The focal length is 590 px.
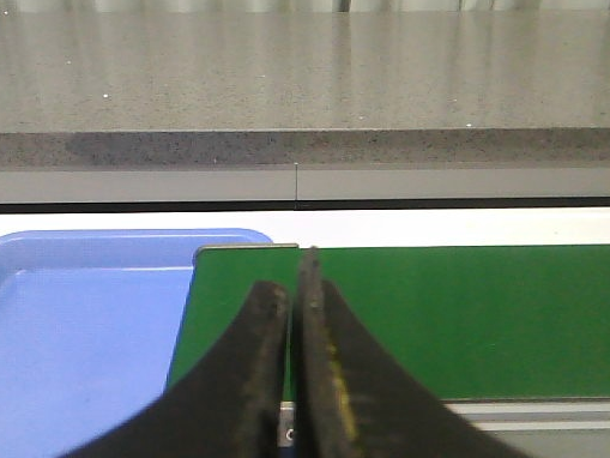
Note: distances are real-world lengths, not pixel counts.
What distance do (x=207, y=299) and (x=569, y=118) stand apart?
42.2 cm

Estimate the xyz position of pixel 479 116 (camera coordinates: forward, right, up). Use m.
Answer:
(0.609, 0.182, 0.117)

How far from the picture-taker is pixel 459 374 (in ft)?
1.123

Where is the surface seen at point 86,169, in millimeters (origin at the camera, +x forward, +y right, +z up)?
(608, -228, 62)

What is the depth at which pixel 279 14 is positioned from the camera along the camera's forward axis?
42.85 inches

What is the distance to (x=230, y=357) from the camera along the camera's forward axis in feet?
0.284

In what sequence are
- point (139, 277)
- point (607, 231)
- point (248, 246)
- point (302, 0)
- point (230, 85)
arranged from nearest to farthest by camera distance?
point (248, 246) → point (139, 277) → point (607, 231) → point (230, 85) → point (302, 0)

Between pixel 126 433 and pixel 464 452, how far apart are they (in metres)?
0.037

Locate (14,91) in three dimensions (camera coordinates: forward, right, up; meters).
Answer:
(0.695, -0.349, 0.165)

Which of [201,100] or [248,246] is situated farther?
[201,100]

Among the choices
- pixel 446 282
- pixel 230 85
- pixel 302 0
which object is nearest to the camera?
pixel 446 282

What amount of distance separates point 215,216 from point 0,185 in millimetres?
228

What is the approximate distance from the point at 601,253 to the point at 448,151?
7.81 inches

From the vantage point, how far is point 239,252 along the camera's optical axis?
44.7 centimetres

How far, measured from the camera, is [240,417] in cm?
7.1

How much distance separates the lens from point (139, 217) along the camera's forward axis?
2.048 feet

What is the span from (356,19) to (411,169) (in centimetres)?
53.9

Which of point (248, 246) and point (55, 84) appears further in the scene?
point (55, 84)

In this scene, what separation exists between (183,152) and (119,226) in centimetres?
10.1

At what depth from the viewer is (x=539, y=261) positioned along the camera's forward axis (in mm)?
432

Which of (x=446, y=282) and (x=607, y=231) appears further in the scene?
(x=607, y=231)

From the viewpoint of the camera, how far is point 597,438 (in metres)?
0.344

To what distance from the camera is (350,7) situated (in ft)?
3.522
